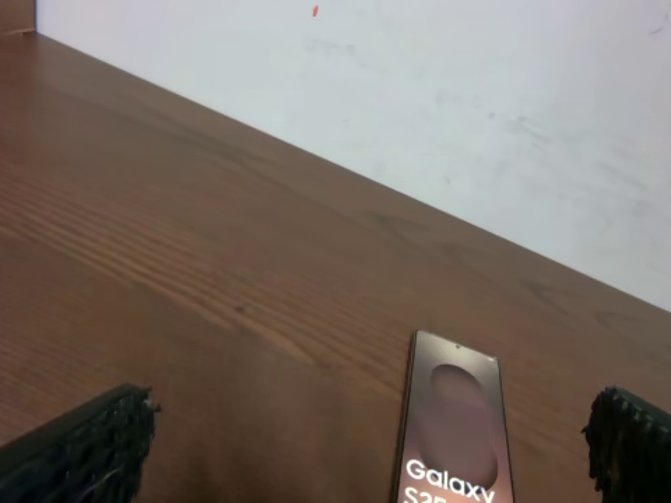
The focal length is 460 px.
Question: How far does the surface at (x=531, y=249) lie from the point of view of this shot? (in m) No need to be exact. Answer in a sentence.
Answer: Along the camera's viewing axis, the surface at (x=531, y=249) is 0.60 meters out.

Question: Can you tell me which is farther away, the surface at (x=469, y=168) or the surface at (x=608, y=63)? Answer in a sentence.
Answer: Looking at the surface at (x=469, y=168) and the surface at (x=608, y=63), the one further back is the surface at (x=469, y=168).

Question: Camera distance of the surface at (x=18, y=178)? (in m) No need to be exact. Answer in a sentence.
Answer: Relative to the camera, the surface at (x=18, y=178) sits at a depth of 0.38 meters.

Question: what is distance of the surface at (x=337, y=56) to the camera
(in m) No need to be exact. Answer in a sentence.
Answer: The distance from the camera to the surface at (x=337, y=56) is 0.54 meters.

Question: Depth reading at the surface at (x=344, y=301)? (in m) No need to be exact. Answer in a sentence.
Answer: The camera's distance to the surface at (x=344, y=301) comes out to 0.38 meters.

Question: The surface at (x=463, y=53) is how far from the camera? (in m) No need to be exact. Answer in a sentence.
Answer: The surface at (x=463, y=53) is at a depth of 0.51 meters.

